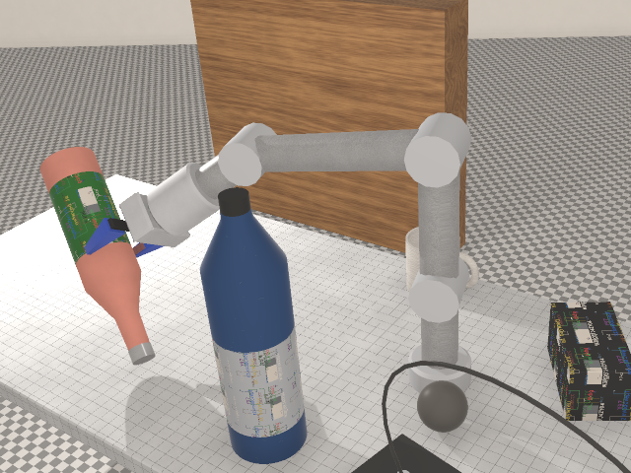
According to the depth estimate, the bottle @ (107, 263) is 1031 mm from the camera.
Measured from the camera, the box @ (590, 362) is 886 mm away.
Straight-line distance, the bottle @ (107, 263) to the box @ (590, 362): 591 mm.
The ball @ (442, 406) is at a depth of 879 mm.
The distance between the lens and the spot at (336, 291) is 1173 mm.
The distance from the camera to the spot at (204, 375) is 1031 mm.
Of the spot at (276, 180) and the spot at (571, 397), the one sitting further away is the spot at (276, 180).
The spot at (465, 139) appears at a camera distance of 828 mm.
